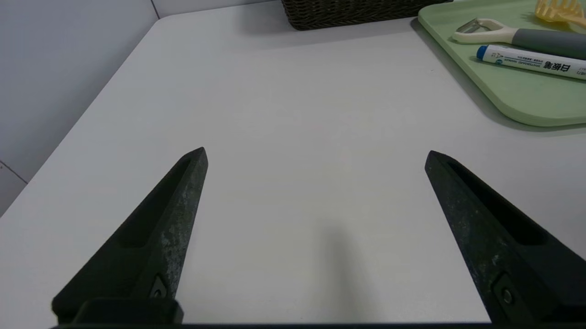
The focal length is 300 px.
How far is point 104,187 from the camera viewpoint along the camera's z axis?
25.1 cm

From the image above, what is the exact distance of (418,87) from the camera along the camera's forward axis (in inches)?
11.63

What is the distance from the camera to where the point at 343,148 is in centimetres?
24.7

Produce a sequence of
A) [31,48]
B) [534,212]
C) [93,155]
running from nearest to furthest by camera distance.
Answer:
[534,212] → [93,155] → [31,48]

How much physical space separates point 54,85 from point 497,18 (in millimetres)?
556

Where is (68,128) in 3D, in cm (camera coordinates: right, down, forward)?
(-27.6, -4.7, 36.0)

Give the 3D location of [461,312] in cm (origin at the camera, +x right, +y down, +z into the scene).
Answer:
(8.7, 7.6, 15.1)

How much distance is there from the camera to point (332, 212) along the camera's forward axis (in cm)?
20.4

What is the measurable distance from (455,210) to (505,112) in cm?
19.9

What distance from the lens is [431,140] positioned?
0.241 metres

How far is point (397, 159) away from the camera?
9.09 inches

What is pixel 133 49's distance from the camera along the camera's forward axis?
46.5 cm

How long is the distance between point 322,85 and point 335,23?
0.527 feet

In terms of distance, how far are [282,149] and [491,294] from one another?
0.632 ft

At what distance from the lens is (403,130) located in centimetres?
25.4

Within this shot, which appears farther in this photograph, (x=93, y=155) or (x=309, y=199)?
(x=93, y=155)

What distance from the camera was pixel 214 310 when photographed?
168 millimetres

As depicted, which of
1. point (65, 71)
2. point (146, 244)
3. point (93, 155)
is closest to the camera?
point (146, 244)

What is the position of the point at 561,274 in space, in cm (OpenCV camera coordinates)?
(6.1, 2.4, 6.6)

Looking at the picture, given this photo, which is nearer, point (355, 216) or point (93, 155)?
point (355, 216)

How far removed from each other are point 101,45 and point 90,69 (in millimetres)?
50

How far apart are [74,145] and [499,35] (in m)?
0.473

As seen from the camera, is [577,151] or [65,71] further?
[65,71]
